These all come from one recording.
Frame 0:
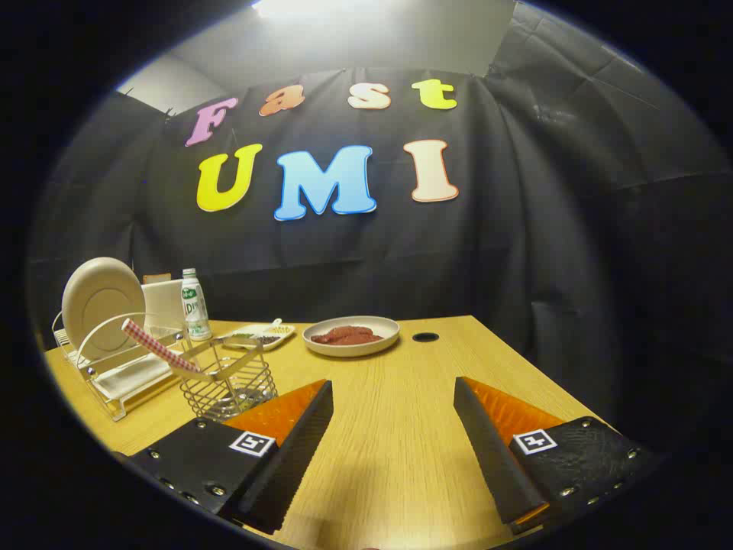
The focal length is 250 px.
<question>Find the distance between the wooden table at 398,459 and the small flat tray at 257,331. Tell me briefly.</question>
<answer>Just about 46.6 cm.</answer>
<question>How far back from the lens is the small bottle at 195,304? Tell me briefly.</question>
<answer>I'd estimate 48.2 cm.</answer>
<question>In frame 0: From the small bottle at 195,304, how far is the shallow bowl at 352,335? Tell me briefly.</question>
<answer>My estimate is 38.8 cm.</answer>
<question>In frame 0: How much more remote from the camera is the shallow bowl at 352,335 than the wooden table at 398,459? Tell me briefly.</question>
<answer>Around 28.8 cm, I think.</answer>
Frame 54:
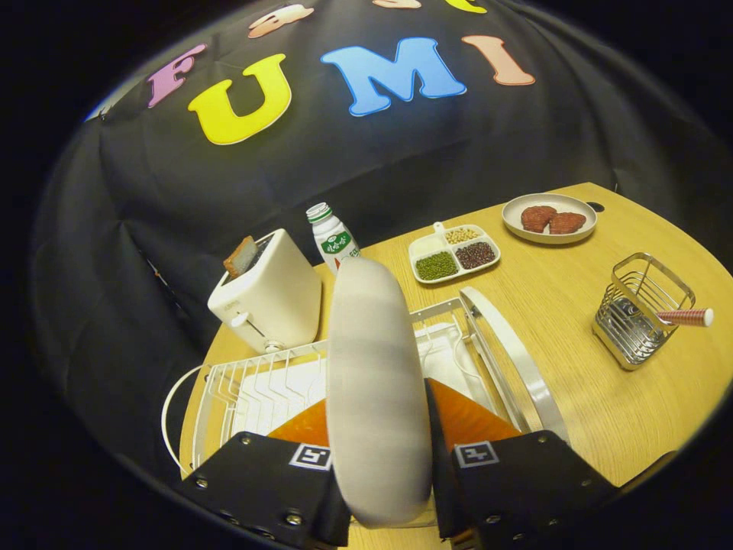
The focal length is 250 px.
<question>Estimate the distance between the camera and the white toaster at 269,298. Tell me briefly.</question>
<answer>Maybe 31.8 cm.</answer>
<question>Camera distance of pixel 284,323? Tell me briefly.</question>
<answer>Close to 33.4 cm.</answer>
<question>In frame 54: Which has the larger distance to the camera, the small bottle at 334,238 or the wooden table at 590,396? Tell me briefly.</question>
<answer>The small bottle, I'd say.</answer>
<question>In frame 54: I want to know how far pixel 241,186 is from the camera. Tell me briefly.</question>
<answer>Around 56.8 cm.</answer>
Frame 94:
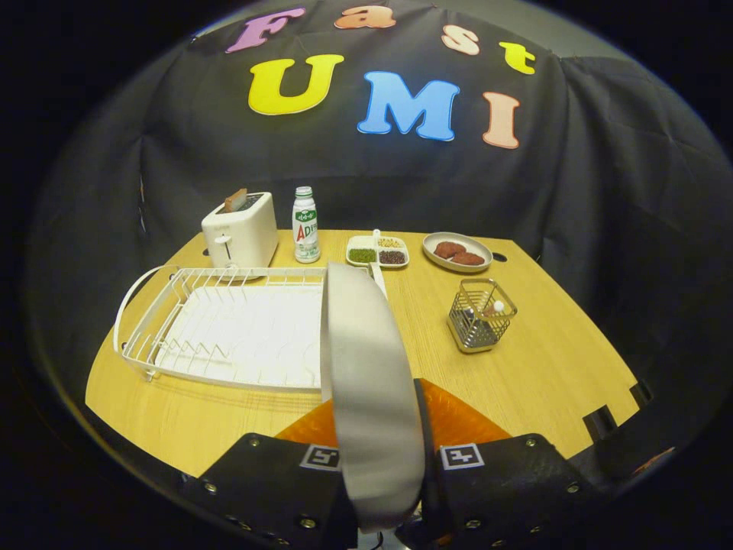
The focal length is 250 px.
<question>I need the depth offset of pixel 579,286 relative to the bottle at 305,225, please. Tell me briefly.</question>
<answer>By about 20.2 cm.</answer>
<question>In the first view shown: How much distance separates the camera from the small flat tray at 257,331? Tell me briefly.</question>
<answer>Approximately 51.5 cm.</answer>
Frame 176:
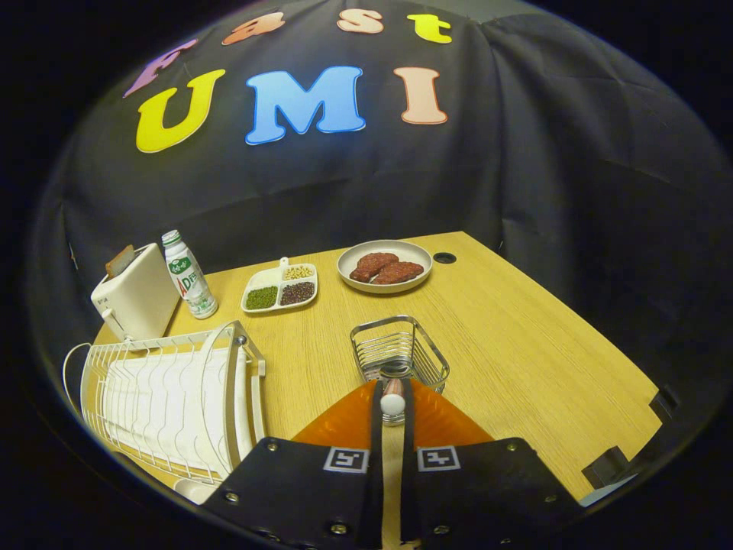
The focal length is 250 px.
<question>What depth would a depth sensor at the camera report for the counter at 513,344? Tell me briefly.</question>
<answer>The counter at 513,344 sits about 29.7 cm away.</answer>
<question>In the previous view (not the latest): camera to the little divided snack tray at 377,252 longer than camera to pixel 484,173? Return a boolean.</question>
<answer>False</answer>
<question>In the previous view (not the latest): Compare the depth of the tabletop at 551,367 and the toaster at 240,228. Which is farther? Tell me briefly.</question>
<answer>I think the toaster.</answer>
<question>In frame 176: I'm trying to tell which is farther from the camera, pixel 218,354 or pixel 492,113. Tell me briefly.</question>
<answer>Pixel 492,113, I'd say.</answer>
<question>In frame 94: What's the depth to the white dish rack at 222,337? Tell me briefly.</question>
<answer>Close to 33.8 cm.</answer>
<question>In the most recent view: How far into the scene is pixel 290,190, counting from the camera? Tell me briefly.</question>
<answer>Looks like 65.1 cm.</answer>
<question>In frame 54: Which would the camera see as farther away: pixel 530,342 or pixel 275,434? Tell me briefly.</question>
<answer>Pixel 530,342, it's more distant.</answer>
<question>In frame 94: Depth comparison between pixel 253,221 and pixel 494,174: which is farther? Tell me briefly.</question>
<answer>pixel 494,174</answer>
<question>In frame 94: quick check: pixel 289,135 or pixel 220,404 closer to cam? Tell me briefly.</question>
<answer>Should be pixel 220,404.</answer>
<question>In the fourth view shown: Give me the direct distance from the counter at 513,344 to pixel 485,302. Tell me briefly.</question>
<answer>I'd say 11.2 cm.</answer>
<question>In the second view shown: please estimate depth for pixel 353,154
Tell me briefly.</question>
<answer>56.9 cm, roughly.</answer>
